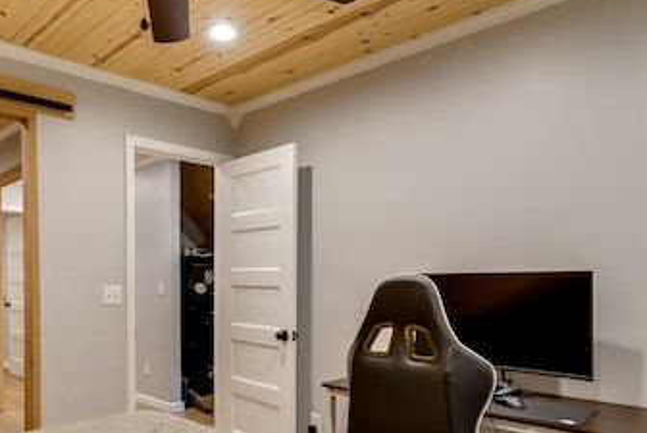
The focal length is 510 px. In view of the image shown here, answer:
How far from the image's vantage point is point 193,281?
482cm

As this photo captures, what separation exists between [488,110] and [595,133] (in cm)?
50

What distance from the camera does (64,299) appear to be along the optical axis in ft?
8.93

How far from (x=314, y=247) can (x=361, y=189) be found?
19.3 inches

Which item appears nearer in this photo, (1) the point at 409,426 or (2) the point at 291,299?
(1) the point at 409,426

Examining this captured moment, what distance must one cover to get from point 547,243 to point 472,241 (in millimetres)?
344

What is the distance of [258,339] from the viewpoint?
3.37m

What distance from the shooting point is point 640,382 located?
90.6 inches

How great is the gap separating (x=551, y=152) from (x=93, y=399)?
9.08 feet

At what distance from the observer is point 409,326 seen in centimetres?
169

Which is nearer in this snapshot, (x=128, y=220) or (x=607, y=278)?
(x=607, y=278)

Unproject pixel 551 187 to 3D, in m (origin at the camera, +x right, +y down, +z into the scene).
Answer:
(1.01, -0.11, 2.60)

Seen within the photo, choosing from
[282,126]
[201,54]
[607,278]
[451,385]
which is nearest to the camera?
[451,385]

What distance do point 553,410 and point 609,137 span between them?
1187 millimetres

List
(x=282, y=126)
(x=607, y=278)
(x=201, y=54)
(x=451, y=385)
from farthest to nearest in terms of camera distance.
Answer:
(x=282, y=126) > (x=201, y=54) > (x=607, y=278) > (x=451, y=385)

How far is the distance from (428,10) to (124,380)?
2668mm

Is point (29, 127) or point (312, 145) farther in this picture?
point (312, 145)

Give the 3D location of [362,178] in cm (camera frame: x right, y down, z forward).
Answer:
(21, -22, 325)

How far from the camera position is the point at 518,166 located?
106 inches

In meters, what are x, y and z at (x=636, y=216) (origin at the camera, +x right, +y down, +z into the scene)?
(1.25, 0.02, 2.39)

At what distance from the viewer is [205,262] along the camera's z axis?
488 cm

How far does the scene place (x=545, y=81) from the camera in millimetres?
2675

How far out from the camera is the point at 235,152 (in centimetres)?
402
